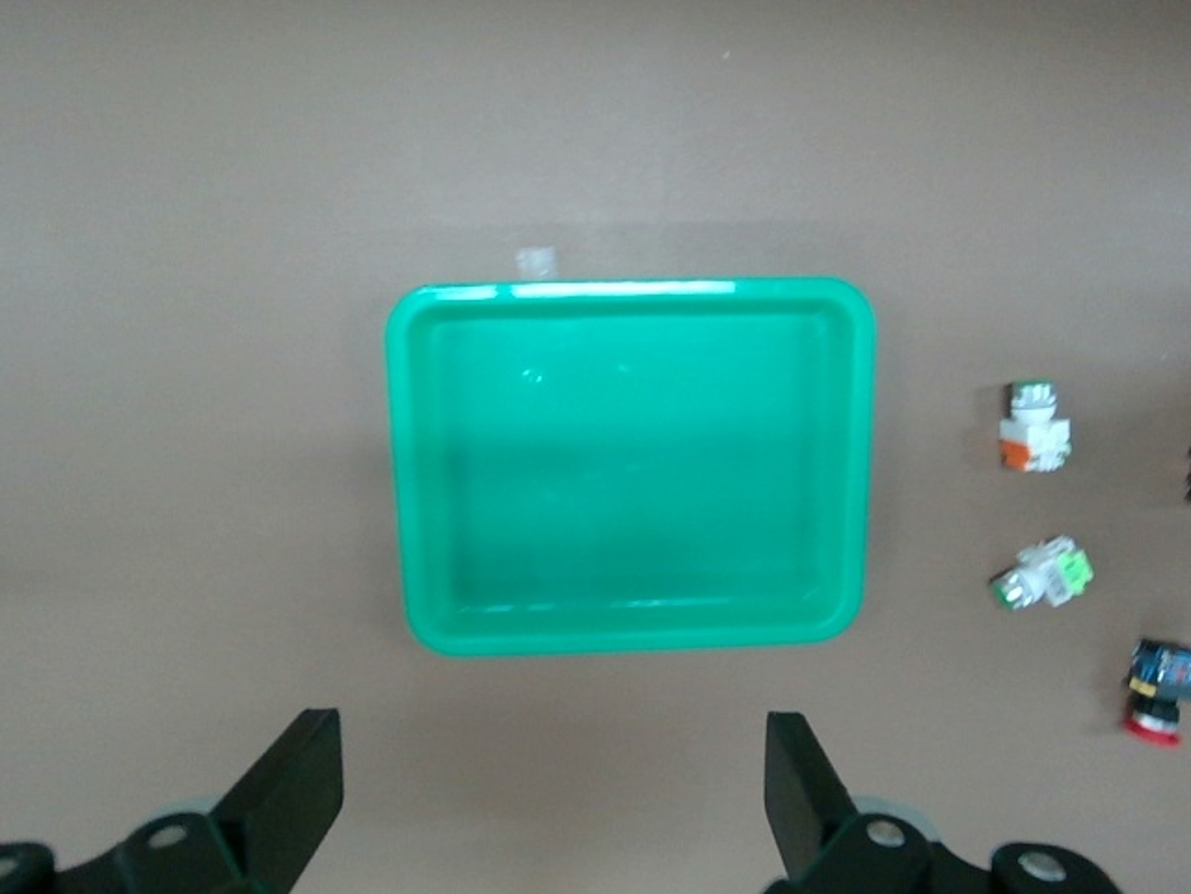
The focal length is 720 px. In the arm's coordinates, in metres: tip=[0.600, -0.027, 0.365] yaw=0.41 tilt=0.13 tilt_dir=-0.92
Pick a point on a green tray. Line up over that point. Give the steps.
Green tray: at (635, 464)
Going straight down, the gripper lands at: (570, 433)
Offset right in the image ≈ 0.046 m
Offset up in the image ≈ -0.024 m
Image right, in the arm's axes = (cos(yaw), sin(yaw)) = (cos(0.41), sin(0.41)) = (0.917, 0.399)
Image up, in the arm's axes = (-sin(yaw), cos(yaw)) = (-0.399, 0.917)
Move = offset right * image right + offset up * image up = 0.046 * (0.917, 0.399) + (-0.024) * (-0.399, 0.917) = (0.052, -0.004) m
New position = tip + move = (0.600, -0.027) + (0.052, -0.004) = (0.652, -0.031) m
Length of the move = sqrt(0.052^2 + (-0.004)^2) = 0.052 m
Already lined up (within 0.02 m)? 0.052 >= 0.02, so no
